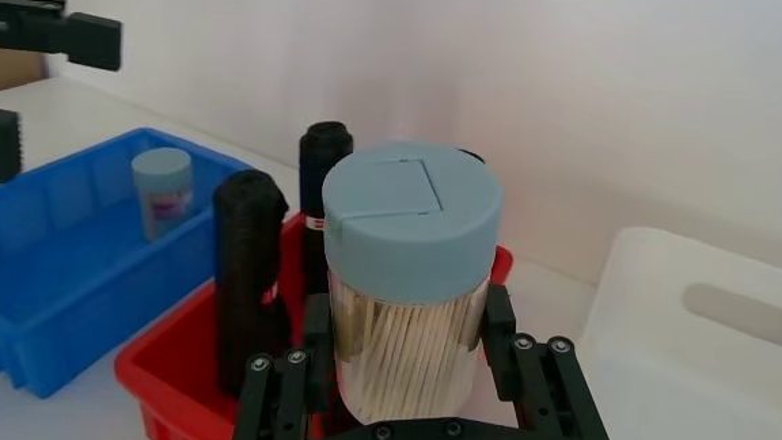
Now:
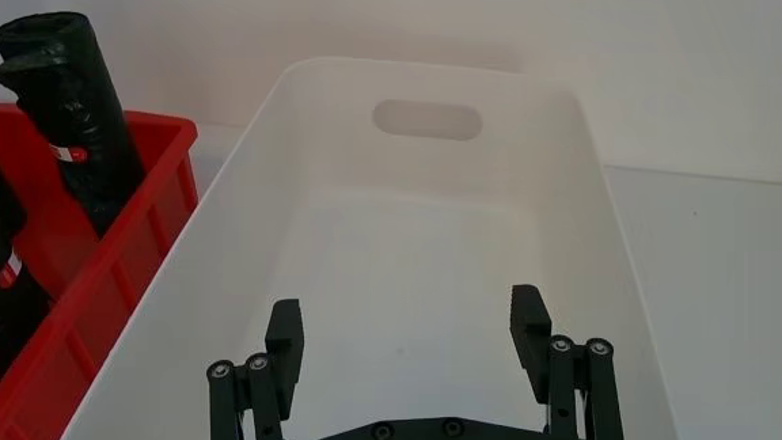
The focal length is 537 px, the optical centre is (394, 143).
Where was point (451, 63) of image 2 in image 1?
[766, 259]
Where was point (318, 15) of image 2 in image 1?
[636, 182]
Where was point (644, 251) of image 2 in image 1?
out of view
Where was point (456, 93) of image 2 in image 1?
out of view
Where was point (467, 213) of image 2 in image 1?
[771, 428]
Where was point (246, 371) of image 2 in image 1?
on the gripper
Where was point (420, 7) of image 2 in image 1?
[748, 200]
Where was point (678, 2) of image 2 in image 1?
out of view
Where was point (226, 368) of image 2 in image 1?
on the gripper
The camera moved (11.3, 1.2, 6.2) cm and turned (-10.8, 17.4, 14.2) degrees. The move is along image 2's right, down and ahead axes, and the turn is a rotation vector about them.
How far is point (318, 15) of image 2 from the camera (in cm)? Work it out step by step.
Match in image 1: (636, 182)
Lens distortion: small
Without the rotation = (636, 182) rotated by (10.8, -17.4, -14.2) degrees = (451, 44)
Shift in x = 451 - 318 = 133 px
Pixels from centre = 451 - 394 = 57 px
Depth = (focal length * move right - pixels from centre * move ahead) / shift = (537 * 11.3 - 57 * 6.2) / 133 = (6068.1 - 353.4) / 133 = 5714.7 / 133 = 43.0 cm
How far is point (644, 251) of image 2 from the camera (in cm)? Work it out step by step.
Match in image 1: out of view, so can't triangulate
Estimated depth ~ 38.8 cm
